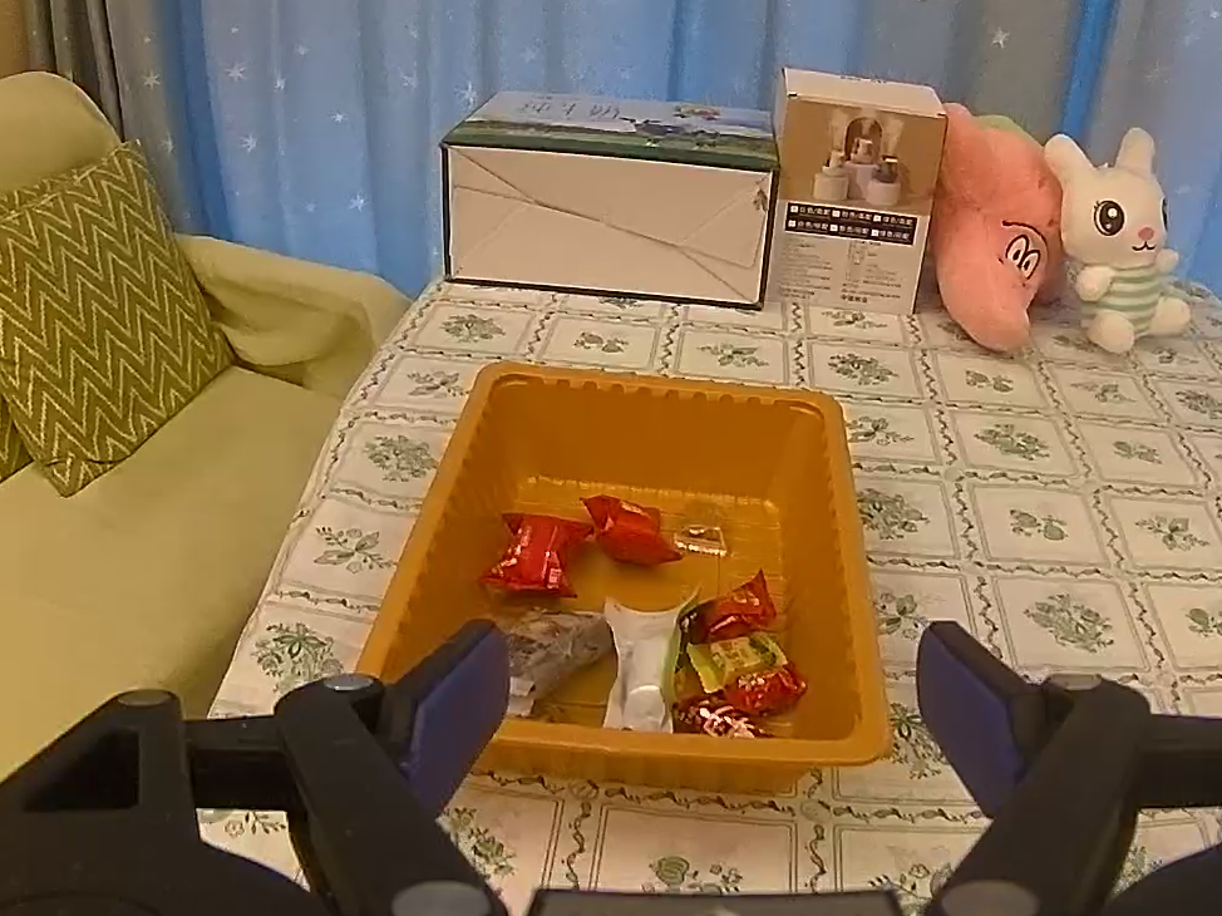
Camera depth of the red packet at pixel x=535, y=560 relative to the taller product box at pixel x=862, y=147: closer.
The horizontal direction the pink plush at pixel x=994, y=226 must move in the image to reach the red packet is left.
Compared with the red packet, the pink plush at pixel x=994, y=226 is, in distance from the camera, farther.
